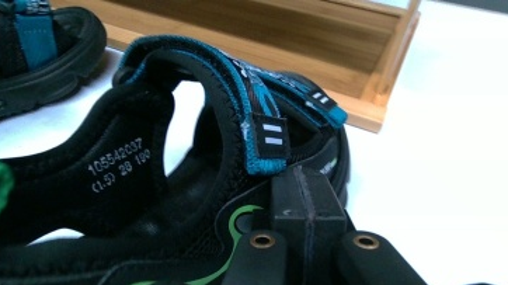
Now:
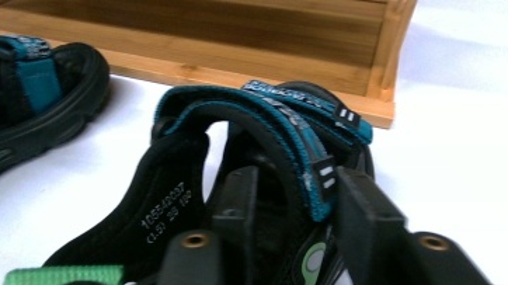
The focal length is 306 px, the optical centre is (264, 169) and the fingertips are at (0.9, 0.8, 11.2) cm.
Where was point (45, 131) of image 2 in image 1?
[38, 87]
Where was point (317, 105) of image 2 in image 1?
[292, 85]
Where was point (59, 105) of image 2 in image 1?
[54, 64]
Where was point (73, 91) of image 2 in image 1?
[69, 52]
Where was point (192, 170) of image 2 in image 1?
[155, 130]
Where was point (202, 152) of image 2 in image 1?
[165, 112]
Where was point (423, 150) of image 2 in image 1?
[406, 157]
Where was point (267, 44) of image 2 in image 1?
[272, 40]
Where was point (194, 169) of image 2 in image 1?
[157, 129]
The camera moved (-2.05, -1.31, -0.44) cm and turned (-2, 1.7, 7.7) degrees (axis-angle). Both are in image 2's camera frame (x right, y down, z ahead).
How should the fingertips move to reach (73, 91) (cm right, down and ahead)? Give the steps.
Match in image 1: (69, 52)
Lens distortion: small
Without the rotation = (69, 52) rotated by (2, -1.7, -7.7) degrees = (38, 66)
Disparity in x = 38 - 73 = -35 px
Pixels from centre = 38 - 264 = -226 px
Depth = (focal length · move right - pixels from centre · move ahead) / disparity = (306 · (-2.05) - (-226) · (-0.44)) / (-35) = (-627.3 - 99.44) / (-35) = -726.74 / (-35) = 20.8 cm
Right of the camera = (x - centre x) · depth / focal length = (73 - 264) · 20.8 / 306 = -13.0 cm
Down from the camera = (y - centre y) · depth / focal length = (91 - 169) · 20.8 / 306 = -5.3 cm
Offset = (right, down, depth) - fingertips = (-13.0, -5.3, 20.8) - (0.9, 0.8, 11.2) = (-13.9, -6.1, 9.6) cm
Between the fingers? no
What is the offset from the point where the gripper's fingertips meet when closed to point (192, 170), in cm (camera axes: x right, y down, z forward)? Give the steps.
Match in image 1: (155, 130)
Lens distortion: small
Without the rotation = (155, 130) rotated by (2, -1.7, -7.7) degrees = (139, 134)
Disparity in x = 139 - 192 = -53 px
Pixels from centre = 139 - 264 = -125 px
Depth = (focal length · move right - pixels from centre · move ahead) / disparity = (306 · (-2.05) - (-125) · (-0.44)) / (-53) = (-627.3 - 55) / (-53) = -682.3 / (-53) = 12.9 cm
Right of the camera = (x - centre x) · depth / focal length = (192 - 264) · 12.9 / 306 = -3.0 cm
Down from the camera = (y - centre y) · depth / focal length = (170 - 169) · 12.9 / 306 = 0.0 cm
Offset = (right, down, depth) - fingertips = (-3.0, 0.0, 12.9) - (0.9, 0.8, 11.2) = (-3.9, -0.8, 1.7) cm
Between the fingers? no
